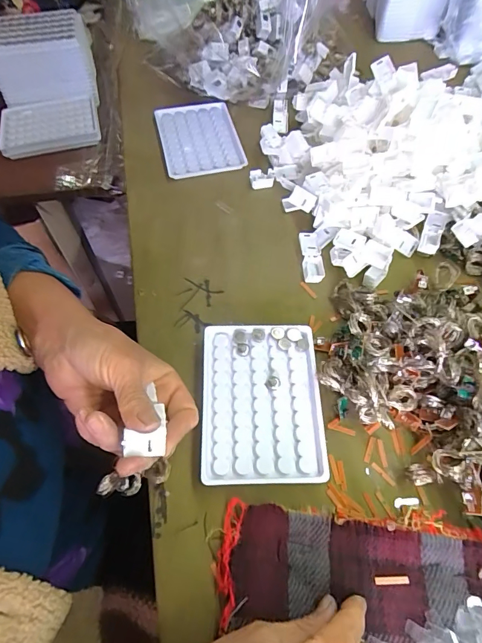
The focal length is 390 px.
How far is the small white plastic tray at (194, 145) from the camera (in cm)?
48.6
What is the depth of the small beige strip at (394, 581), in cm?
25.8
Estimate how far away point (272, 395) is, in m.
0.315
